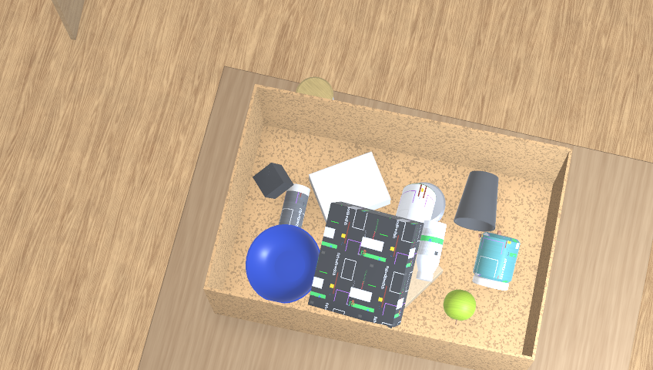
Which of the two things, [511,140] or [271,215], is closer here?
[511,140]

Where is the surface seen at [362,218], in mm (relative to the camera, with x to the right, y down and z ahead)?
(64, 60, 2501)

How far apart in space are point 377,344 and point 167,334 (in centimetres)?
40.8

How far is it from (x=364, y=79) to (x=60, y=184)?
87.4 centimetres

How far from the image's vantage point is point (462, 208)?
106.60 inches

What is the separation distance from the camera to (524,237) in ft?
9.045

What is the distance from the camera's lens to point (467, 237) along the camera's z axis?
108.61 inches

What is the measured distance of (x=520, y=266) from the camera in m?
2.741

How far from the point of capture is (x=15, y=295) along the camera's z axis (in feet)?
12.159

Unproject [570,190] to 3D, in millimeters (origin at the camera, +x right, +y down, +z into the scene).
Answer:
(485, 10, 2787)

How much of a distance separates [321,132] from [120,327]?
3.709ft

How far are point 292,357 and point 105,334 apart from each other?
3.613 ft

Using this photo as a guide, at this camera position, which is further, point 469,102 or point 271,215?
point 469,102

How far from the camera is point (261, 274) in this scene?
2.702m

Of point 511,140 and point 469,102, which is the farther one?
point 469,102

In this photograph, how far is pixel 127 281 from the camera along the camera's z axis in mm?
3712

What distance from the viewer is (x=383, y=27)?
12.822 ft
